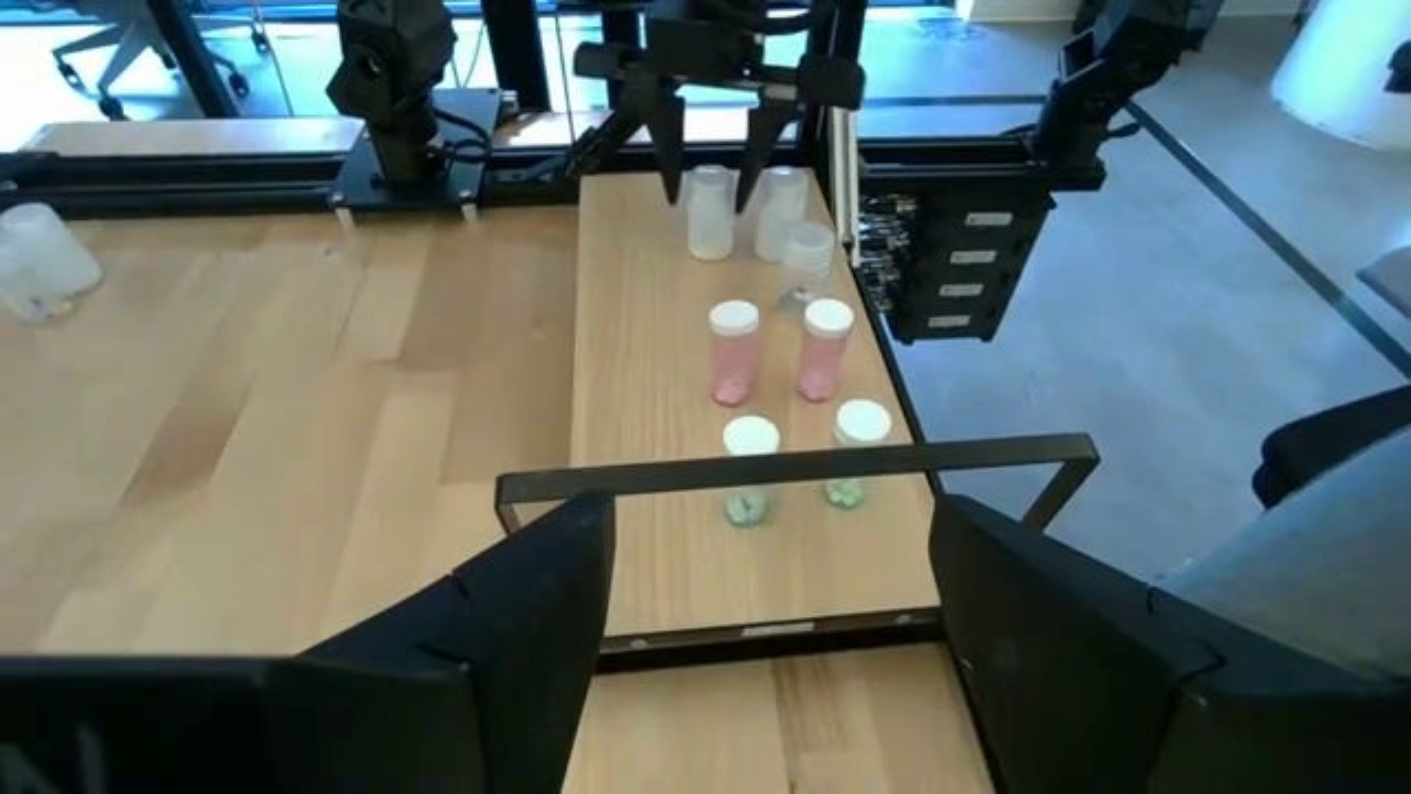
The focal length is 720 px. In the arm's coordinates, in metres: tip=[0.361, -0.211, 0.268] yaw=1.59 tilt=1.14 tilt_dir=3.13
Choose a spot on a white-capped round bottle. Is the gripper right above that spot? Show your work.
White-capped round bottle: at (713, 179)
Where the gripper would land: below the image
Gap right in the image ≈ 0.000 m
Gap up in the image ≈ 0.408 m
Image right, in the arm's axes = (cos(yaw), sin(yaw)) = (cos(1.59), sin(1.59)) = (-0.019, 1.000)
Image up, in the arm's axes = (-sin(yaw), cos(yaw)) = (-1.000, -0.019)
Move = gap right * image right + gap up * image up = 0.000 * (-0.019, 1.000) + 0.408 * (-1.000, -0.019) = (-0.408, -0.008) m
Target = tip + move = (0.361, -0.211) + (-0.408, -0.008) = (-0.047, -0.219) m
Length of the move = sqrt((-0.408)^2 + (-0.008)^2) = 0.408 m
Lined up (within 0.02 m)? 0.408 >= 0.02, so no
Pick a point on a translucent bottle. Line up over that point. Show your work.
Translucent bottle: at (737, 349)
Where the gripper would land: below the image
Gap right in the image ≈ 0.014 m
Gap up in the image ≈ 0.240 m
Image right, in the arm's axes = (cos(yaw), sin(yaw)) = (cos(1.59), sin(1.59)) = (-0.019, 1.000)
Image up, in the arm's axes = (-sin(yaw), cos(yaw)) = (-1.000, -0.019)
Move = gap right * image right + gap up * image up = 0.014 * (-0.019, 1.000) + 0.240 * (-1.000, -0.019) = (-0.240, 0.009) m
Target = tip + move = (0.361, -0.211) + (-0.240, 0.009) = (0.121, -0.202) m
Length of the move = sqrt((-0.240)^2 + 0.009^2) = 0.240 m
Lined up before moving (within 0.02 m)? 0.240 >= 0.02, so no
